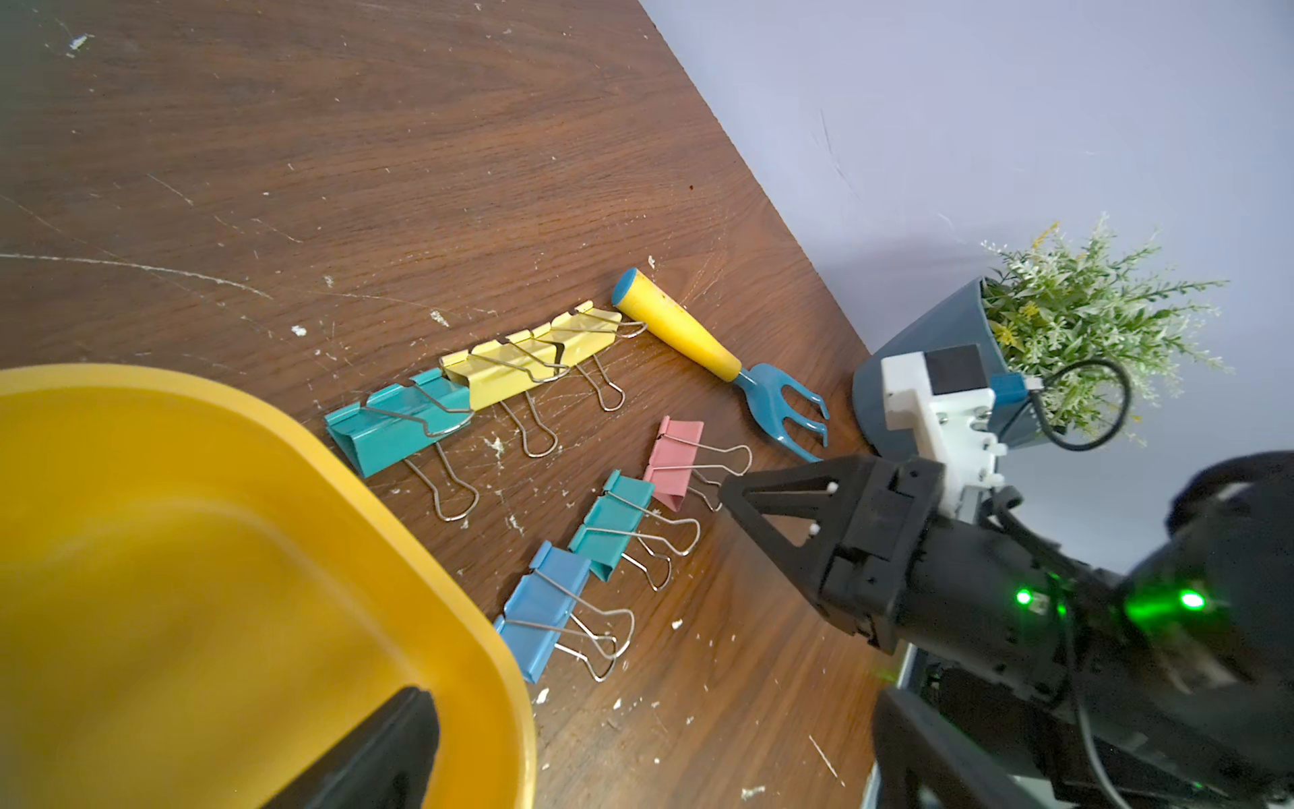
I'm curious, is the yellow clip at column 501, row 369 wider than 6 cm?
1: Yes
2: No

2

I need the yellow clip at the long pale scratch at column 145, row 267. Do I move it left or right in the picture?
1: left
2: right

1

